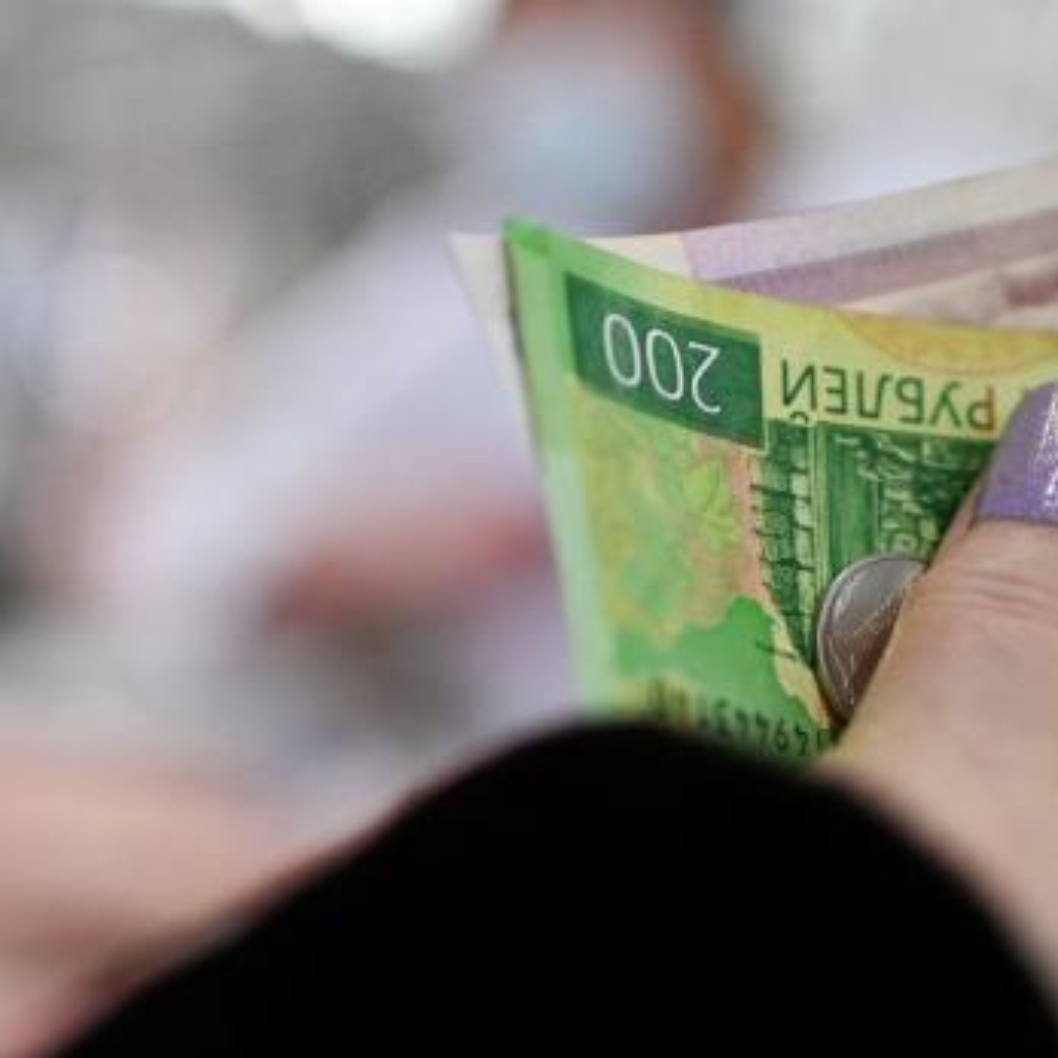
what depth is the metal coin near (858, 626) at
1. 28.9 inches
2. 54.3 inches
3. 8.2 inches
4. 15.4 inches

4

